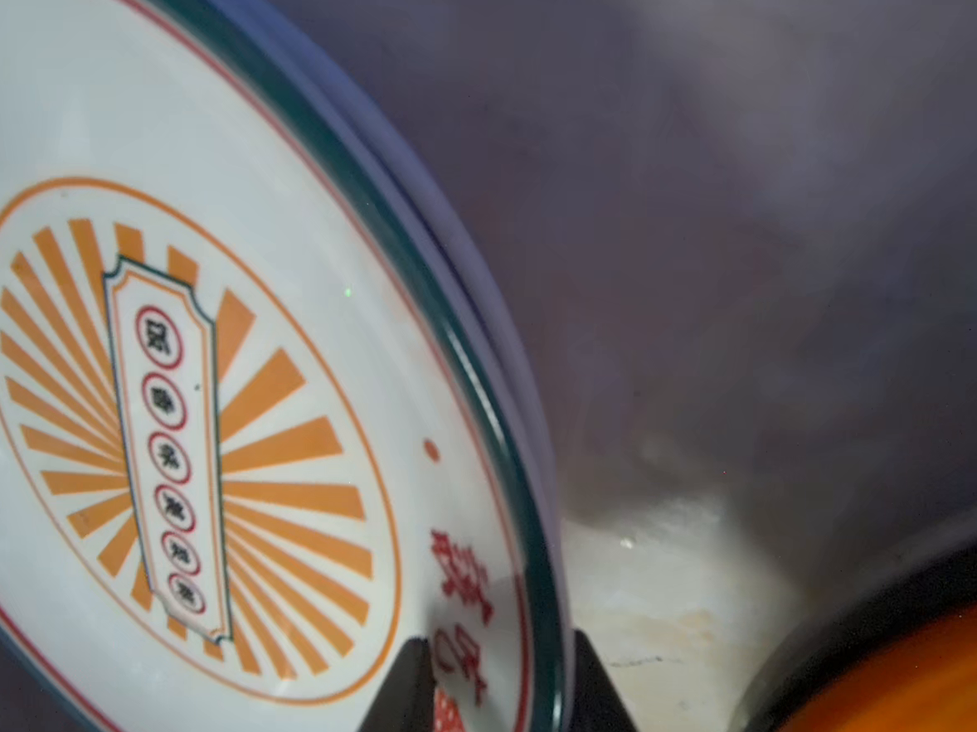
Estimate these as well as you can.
Operator: When adding a border on one side to centre the orange-sunburst white plate near [168, 375], which side gets the border, right or left?
Robot: left
Operator: To hide the part of the orange-sunburst white plate near [168, 375], which half of the photo should you cover, the right or left?
Robot: left
